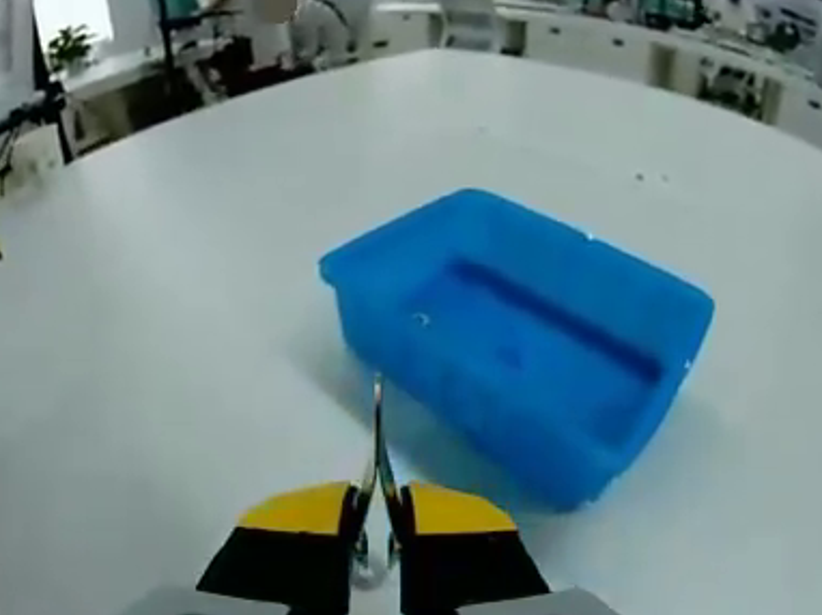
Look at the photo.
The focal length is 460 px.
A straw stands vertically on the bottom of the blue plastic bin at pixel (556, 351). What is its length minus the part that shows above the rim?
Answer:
5 cm
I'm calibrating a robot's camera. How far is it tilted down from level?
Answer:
41 degrees
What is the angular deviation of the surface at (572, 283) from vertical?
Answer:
9 degrees
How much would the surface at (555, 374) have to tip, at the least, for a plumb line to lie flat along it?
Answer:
89 degrees
